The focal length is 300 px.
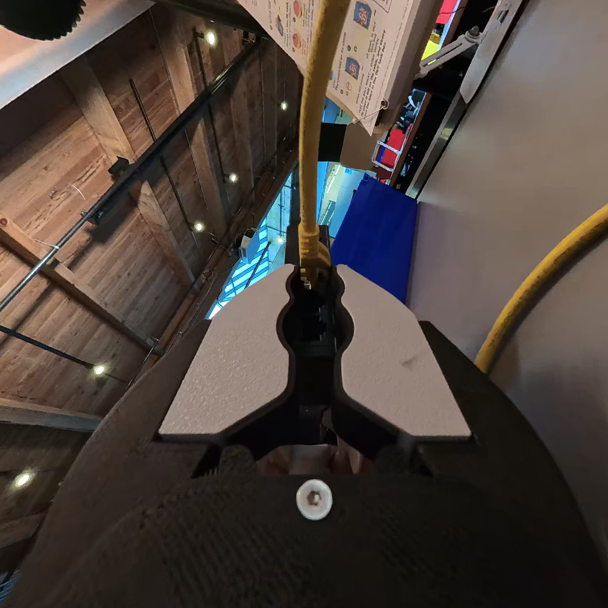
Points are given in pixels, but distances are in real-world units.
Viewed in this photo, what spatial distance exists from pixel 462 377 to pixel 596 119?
0.14 meters

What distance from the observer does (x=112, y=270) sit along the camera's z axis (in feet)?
12.74

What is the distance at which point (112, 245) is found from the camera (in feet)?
12.17

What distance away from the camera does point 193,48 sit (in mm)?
3639

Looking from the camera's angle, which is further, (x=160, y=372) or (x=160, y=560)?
(x=160, y=372)

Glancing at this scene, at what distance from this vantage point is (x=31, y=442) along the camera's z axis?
3.71 metres

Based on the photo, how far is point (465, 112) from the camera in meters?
0.38

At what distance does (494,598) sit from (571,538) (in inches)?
0.77

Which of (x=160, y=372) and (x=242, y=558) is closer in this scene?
(x=242, y=558)

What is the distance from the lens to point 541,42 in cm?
21.1

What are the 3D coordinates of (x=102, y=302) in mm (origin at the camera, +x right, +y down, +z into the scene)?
(-2275, -37, 3546)

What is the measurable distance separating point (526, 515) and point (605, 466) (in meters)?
0.05

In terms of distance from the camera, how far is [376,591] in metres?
0.04

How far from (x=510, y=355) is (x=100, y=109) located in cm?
355.3

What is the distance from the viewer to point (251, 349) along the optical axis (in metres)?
0.09

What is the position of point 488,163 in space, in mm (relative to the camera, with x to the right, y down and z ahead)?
(150, -115, 235)

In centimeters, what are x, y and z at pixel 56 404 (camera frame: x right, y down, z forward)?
(-296.5, 118.0, 385.5)

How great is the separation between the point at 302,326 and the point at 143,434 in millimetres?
74

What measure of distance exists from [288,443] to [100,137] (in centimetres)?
376.5

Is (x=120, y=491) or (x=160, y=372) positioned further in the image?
(x=160, y=372)

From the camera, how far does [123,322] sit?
4042 mm
